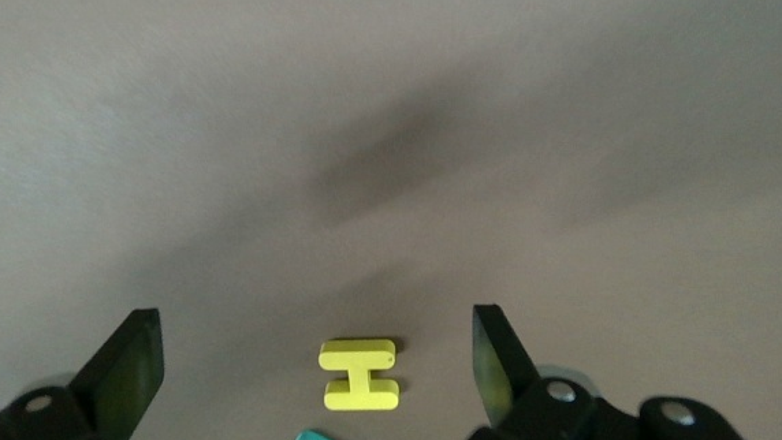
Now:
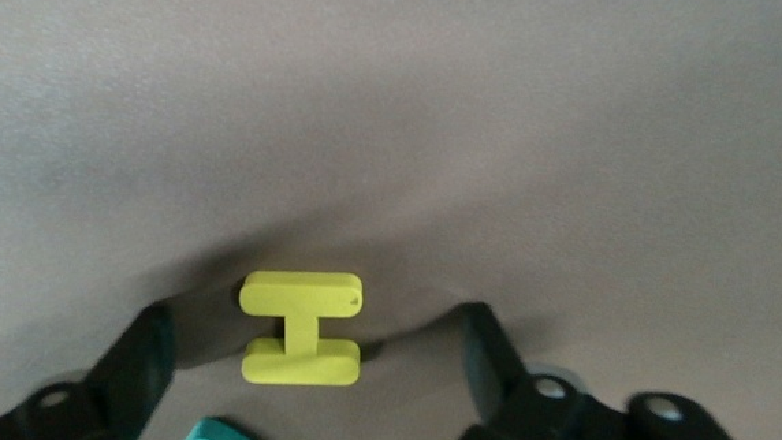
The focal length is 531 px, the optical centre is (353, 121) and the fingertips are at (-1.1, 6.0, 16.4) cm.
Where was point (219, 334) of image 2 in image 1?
[306, 377]
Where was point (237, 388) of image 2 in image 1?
[323, 412]
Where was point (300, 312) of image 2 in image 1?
[357, 367]
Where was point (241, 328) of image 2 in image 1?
[321, 376]
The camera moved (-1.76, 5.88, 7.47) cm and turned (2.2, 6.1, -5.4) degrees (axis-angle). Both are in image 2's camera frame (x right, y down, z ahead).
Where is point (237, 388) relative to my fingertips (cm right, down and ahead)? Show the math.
Match in image 1: (323, 412)
Lens distortion: small
Without the rotation = (323, 412) rotated by (-2.2, -6.1, 5.4) degrees = (235, 437)
Shift in y = 437 - 388 = 49 px
Pixels from centre = 437 - 121 = 316 px
Depth = (focal length * move down - pixels from centre * move ahead) / shift = (531 * 5.88 - 316 * 7.47) / 49 = (3122.28 - 2360.52) / 49 = 761.76 / 49 = 15.5 cm
Right of the camera = (x - centre x) * depth / focal length = (237 - 353) * 15.5 / 531 = -3.4 cm
Down from the camera = (y - centre y) * depth / focal length = (388 - 121) * 15.5 / 531 = 7.8 cm
From the fingertips = (right, down, depth) - fingertips = (-3.4, 7.8, 15.5) - (-1.1, 6.0, 16.4) = (-2.3, 1.8, -0.9) cm
Between the fingers? maybe
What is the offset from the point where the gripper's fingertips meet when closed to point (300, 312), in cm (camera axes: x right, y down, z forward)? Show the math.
Match in image 1: (357, 367)
Lens distortion: small
Without the rotation = (357, 367) rotated by (-2.2, -6.1, 5.4) degrees = (275, 391)
Shift in y = 391 - 312 = 79 px
Pixels from centre = 391 - 121 = 270 px
Depth = (focal length * move down - pixels from centre * move ahead) / shift = (531 * 5.88 - 270 * 7.47) / 79 = (3122.28 - 2016.9) / 79 = 1105.38 / 79 = 14.0 cm
Right of the camera = (x - centre x) * depth / focal length = (300 - 353) * 14.0 / 531 = -1.4 cm
Down from the camera = (y - centre y) * depth / focal length = (312 - 121) * 14.0 / 531 = 5.0 cm
From the fingertips = (right, down, depth) - fingertips = (-1.4, 5.0, 14.0) - (-1.1, 6.0, 16.4) = (-0.3, -1.0, -2.4) cm
Between the fingers? maybe
